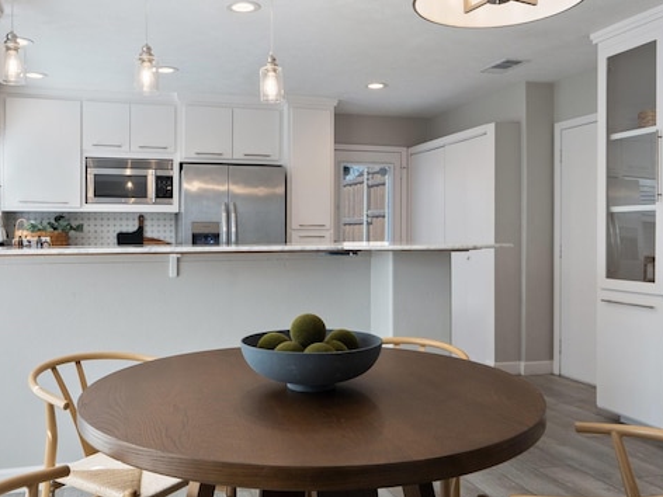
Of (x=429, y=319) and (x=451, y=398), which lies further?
(x=429, y=319)

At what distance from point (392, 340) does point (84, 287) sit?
4.59 feet

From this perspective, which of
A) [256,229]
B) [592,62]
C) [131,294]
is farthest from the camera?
[256,229]

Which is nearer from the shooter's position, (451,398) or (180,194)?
(451,398)

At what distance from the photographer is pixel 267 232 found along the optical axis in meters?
5.40

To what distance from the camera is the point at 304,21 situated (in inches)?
140

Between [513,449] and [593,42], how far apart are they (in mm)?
3509

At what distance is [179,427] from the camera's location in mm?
1179

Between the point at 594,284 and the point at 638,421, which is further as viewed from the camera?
the point at 594,284

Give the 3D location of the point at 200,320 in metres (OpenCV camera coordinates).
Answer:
(-0.61, 0.34, 2.96)

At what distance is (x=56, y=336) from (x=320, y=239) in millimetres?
3121

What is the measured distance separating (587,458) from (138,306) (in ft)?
7.68

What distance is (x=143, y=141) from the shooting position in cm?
522

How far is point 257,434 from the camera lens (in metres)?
1.14

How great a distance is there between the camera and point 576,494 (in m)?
2.82

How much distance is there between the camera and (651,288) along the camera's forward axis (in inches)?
141

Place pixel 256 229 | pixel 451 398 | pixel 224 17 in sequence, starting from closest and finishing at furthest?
pixel 451 398 < pixel 224 17 < pixel 256 229

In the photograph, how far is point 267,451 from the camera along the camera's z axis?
106 cm

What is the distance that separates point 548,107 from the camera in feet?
16.9

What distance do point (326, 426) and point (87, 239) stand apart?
15.6 ft

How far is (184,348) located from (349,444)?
1994 mm

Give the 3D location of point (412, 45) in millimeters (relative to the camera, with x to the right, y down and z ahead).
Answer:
(511, -1289, 4041)

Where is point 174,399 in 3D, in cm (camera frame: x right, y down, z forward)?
(-34, 33, 137)
